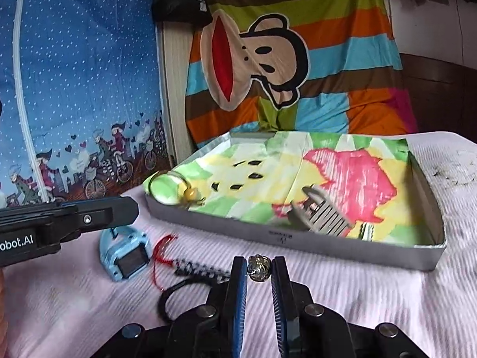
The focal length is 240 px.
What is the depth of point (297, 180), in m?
0.35
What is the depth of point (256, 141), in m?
0.46
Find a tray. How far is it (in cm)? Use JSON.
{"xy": [286, 238], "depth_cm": 22.4}
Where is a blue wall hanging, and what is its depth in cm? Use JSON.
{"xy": [65, 86], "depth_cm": 60.1}
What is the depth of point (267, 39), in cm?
125.7
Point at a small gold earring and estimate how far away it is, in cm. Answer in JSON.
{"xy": [259, 268], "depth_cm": 12.1}
